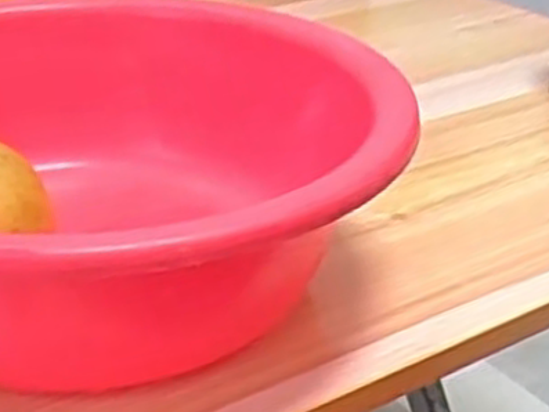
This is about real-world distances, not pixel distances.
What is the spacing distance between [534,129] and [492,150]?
0.051 metres

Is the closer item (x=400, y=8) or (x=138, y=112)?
(x=138, y=112)

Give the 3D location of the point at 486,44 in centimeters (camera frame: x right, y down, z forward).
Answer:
(16.6, -12.7, 77.3)

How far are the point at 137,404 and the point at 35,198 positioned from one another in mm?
91

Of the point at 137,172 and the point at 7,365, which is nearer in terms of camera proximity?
the point at 7,365

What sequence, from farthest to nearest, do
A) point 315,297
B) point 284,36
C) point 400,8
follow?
point 400,8 → point 284,36 → point 315,297

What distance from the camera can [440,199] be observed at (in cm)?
51.7

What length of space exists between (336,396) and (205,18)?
0.758 feet

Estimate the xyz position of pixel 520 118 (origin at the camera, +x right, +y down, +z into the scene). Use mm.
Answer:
(158, -57, 635)

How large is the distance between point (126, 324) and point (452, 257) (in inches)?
7.07

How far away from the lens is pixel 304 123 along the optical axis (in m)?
0.473

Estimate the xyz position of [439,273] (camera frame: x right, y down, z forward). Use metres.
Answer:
(0.076, 0.031, 0.455)

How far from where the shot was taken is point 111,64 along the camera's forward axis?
1.692 feet

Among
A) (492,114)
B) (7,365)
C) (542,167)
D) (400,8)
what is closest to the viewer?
(7,365)

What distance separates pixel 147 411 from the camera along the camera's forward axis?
0.352m

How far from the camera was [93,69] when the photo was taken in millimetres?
514

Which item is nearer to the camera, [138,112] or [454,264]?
[454,264]

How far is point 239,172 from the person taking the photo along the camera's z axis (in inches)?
19.46

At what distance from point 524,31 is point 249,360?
0.503 meters

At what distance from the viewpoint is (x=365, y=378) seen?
37.7 cm

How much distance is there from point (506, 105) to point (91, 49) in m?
0.289

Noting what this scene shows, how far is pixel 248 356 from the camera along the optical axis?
0.381 m

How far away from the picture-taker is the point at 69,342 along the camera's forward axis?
0.346m
